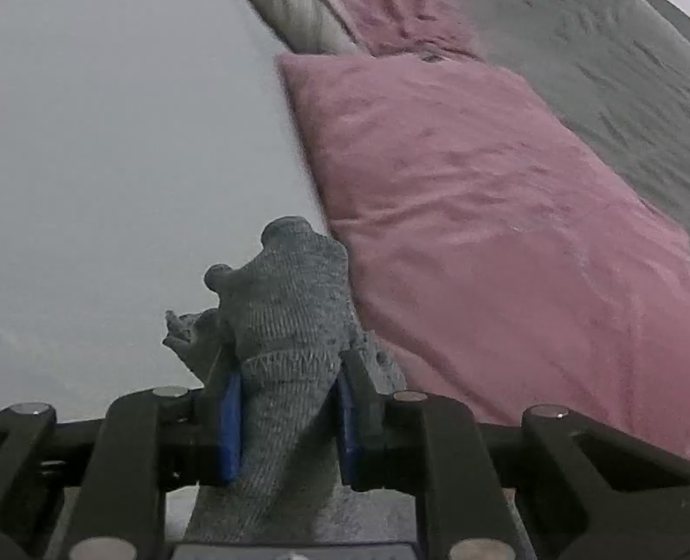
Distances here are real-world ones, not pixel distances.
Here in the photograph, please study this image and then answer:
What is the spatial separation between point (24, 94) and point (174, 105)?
0.167 meters

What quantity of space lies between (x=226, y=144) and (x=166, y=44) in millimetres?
98

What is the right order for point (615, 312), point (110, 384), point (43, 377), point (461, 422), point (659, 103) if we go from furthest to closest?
point (659, 103), point (615, 312), point (110, 384), point (43, 377), point (461, 422)

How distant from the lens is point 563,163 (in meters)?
0.672

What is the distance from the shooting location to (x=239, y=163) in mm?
526

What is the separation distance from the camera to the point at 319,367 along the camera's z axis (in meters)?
0.132

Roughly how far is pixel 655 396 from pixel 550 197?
0.226 meters

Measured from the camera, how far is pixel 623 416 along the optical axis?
501mm

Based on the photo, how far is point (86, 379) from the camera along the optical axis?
0.255 metres

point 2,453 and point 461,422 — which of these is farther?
point 461,422

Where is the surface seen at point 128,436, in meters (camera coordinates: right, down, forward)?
(-0.030, 0.023, 0.086)

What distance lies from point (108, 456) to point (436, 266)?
52.0cm

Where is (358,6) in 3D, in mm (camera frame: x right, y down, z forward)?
(29, -462, 1033)

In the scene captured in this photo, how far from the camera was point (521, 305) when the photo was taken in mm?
552

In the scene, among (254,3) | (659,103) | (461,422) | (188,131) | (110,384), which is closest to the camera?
(461,422)

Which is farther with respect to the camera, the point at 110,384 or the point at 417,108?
the point at 417,108

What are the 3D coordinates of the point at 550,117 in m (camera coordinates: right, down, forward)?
(0.254, -0.194, 0.751)

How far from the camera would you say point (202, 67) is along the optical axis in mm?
549

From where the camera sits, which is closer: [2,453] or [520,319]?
[2,453]

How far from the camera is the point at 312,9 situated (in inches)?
33.36

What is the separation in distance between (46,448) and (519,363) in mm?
480

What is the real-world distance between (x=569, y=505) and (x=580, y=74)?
1115 millimetres

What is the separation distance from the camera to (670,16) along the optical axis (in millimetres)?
1065
